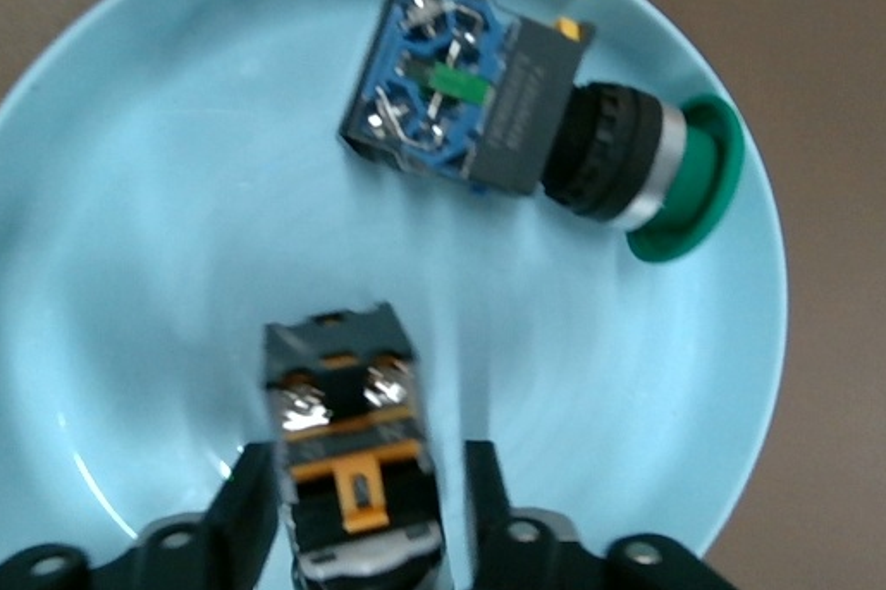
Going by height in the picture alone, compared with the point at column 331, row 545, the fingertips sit higher.
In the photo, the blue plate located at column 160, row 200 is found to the left of the gripper.
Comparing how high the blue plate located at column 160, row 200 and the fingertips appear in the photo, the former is higher.
